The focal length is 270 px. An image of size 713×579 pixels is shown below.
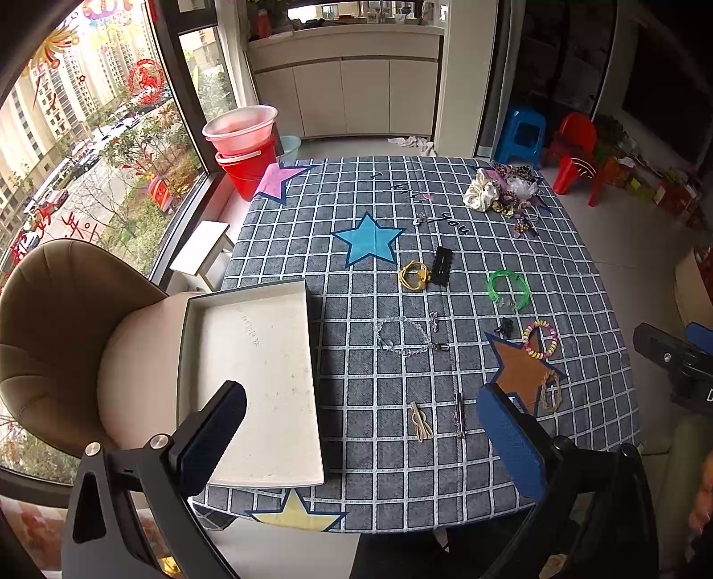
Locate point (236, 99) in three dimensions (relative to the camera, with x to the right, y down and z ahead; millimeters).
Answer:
(-791, -1315, 1264)

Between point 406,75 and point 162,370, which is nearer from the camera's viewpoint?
point 162,370

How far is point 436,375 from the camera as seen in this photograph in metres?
0.361

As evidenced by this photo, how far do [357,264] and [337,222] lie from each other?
112 mm

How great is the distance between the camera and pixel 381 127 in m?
1.554

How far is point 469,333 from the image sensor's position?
0.390 metres

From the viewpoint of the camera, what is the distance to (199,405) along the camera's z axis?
345mm

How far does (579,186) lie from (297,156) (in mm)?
2092

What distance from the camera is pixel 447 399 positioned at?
34.4 centimetres

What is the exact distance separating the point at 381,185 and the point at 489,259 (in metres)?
0.280

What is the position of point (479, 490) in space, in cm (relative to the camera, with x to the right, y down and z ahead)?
(15.9, 24.6, 27.8)

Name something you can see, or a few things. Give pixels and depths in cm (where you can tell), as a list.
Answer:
- counter [342,96]: 135.7 cm
- beige chair [58,321]
- clear bead bracelet [403,336]
- white tray [263,383]: 36.0 cm
- green bangle [509,290]
- pastel coil tie [540,340]

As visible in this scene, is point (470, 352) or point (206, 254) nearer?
point (470, 352)

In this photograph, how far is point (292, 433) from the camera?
12.89 inches

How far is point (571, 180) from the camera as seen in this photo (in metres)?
1.252

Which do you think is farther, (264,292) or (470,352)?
(264,292)

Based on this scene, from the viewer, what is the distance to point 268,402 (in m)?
0.347

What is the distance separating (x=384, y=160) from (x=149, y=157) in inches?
41.19
